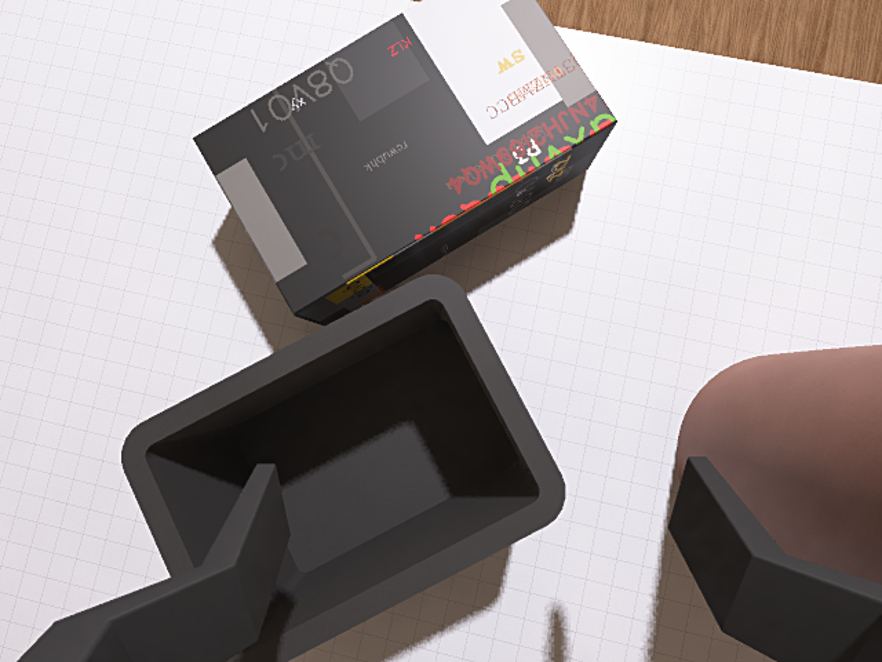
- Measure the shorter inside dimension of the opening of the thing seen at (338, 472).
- ~6.6cm
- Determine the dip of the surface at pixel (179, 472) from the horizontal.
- ~90 deg
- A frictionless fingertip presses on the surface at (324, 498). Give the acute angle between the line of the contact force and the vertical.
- ~0 deg
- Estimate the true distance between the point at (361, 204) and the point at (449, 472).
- ~11.0cm
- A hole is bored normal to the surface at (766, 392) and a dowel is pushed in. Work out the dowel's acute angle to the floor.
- ~1 deg
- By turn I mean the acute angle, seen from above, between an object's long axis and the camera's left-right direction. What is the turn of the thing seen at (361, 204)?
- ~31 deg
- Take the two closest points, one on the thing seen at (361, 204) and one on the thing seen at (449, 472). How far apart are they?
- ~1.3cm
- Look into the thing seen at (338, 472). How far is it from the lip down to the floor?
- ~5.9cm
